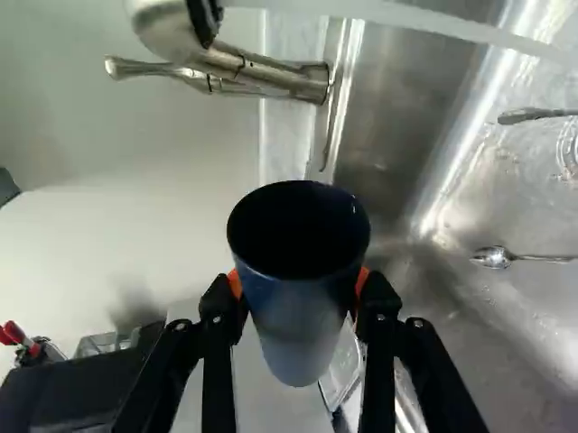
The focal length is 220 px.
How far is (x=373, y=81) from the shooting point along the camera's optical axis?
0.920 feet

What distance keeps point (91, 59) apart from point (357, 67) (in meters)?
0.380

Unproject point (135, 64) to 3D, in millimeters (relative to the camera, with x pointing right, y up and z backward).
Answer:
(-179, 179, -235)

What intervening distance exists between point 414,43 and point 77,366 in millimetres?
805

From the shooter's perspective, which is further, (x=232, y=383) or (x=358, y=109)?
(x=358, y=109)

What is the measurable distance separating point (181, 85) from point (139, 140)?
0.121m

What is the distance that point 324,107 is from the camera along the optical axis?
0.321 m

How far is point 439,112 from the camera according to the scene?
0.313m

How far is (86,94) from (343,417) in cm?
68.7

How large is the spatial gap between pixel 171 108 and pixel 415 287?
501 mm

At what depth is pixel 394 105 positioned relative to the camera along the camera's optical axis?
0.986 ft

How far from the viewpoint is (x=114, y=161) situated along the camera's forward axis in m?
0.385

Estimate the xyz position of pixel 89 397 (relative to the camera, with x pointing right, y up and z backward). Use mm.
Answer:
(-386, -321, -385)

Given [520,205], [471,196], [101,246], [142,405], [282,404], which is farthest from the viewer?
[101,246]

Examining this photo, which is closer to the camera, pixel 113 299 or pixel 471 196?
pixel 471 196

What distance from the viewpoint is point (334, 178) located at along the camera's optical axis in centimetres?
34.9

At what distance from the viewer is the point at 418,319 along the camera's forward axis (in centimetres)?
12.2

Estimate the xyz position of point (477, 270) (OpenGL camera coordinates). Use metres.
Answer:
(0.275, -0.068, -0.327)

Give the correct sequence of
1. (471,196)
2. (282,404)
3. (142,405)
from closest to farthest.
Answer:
(142,405)
(471,196)
(282,404)

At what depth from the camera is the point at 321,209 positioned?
0.136m

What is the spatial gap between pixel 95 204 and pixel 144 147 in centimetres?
15.7

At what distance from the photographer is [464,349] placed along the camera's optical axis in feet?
0.875

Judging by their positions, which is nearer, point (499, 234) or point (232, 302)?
point (232, 302)
